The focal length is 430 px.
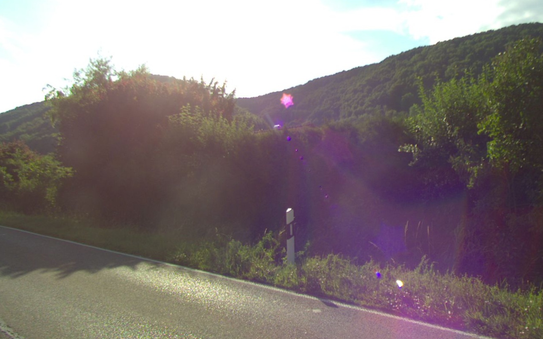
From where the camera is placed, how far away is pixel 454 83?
27.5 ft

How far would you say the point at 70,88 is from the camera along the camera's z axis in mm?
29181

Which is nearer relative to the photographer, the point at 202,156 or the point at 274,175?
the point at 274,175

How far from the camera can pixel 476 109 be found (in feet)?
27.2

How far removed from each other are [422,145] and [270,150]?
5248 millimetres

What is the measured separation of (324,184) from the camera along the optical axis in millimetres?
11259

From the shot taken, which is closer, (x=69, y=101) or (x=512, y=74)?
(x=512, y=74)

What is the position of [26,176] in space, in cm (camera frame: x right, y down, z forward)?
(-1669, 44, 3099)

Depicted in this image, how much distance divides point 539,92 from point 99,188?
1775cm

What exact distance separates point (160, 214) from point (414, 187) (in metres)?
11.7

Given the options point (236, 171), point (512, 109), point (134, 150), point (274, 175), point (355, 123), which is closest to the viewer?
point (512, 109)

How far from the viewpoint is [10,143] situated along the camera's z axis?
32916 mm

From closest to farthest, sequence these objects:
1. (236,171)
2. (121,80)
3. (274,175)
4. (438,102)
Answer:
(438,102) < (274,175) < (236,171) < (121,80)

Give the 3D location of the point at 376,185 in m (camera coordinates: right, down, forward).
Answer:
(2.55, 0.37, 10.21)

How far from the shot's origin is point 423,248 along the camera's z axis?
9466mm

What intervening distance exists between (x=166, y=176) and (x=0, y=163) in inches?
781

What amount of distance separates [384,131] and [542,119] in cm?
439

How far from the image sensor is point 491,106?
724 cm

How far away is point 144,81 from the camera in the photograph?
69.5 ft

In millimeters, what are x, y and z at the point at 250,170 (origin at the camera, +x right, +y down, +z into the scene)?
(-633, 42, 13386)

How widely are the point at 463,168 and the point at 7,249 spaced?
10.0 metres

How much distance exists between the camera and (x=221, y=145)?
14705mm

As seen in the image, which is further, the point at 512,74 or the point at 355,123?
the point at 355,123
